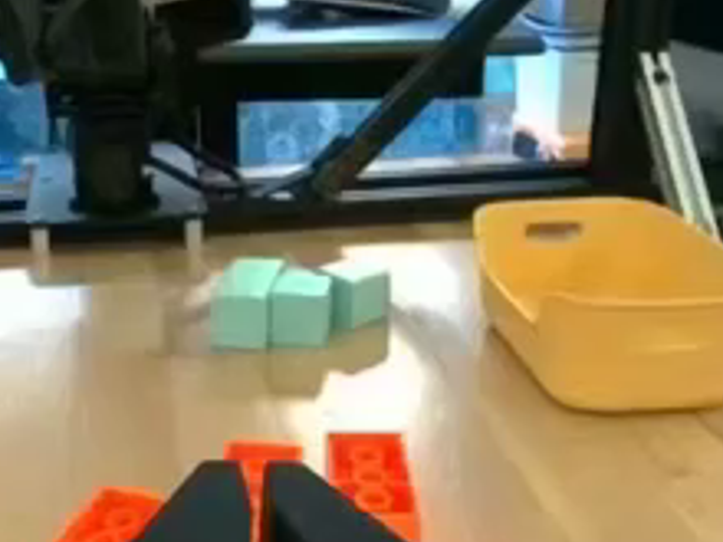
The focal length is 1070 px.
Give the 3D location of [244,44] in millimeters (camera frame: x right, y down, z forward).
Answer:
(-126, -237, 1125)

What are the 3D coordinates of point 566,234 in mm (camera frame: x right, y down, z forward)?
(112, -20, 640)

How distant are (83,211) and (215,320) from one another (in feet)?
0.68

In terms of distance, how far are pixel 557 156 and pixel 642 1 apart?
6.05 inches

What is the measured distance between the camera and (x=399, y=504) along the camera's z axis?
0.42 meters

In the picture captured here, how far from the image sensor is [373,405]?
524mm

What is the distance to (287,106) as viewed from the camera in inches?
45.78

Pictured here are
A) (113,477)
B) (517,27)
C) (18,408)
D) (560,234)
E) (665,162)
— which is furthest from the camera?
(517,27)

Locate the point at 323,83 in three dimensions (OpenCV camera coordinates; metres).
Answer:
(-0.045, -0.197, 1.148)

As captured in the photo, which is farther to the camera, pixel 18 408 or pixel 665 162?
pixel 665 162

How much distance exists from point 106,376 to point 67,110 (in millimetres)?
240

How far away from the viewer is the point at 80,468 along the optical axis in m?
0.45

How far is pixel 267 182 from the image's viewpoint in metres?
0.80

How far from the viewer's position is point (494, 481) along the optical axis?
46.6cm

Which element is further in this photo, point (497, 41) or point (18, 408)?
point (497, 41)

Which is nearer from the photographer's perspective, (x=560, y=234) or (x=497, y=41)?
(x=560, y=234)

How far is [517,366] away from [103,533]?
26.8cm

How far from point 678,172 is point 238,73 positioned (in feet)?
1.74

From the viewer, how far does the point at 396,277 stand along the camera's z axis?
68.4 centimetres

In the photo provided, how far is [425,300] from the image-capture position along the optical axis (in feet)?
2.13

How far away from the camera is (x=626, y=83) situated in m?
0.79

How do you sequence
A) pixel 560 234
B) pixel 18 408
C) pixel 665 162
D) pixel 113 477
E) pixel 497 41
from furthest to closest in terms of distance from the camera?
1. pixel 497 41
2. pixel 665 162
3. pixel 560 234
4. pixel 18 408
5. pixel 113 477

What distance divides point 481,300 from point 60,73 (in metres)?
0.28
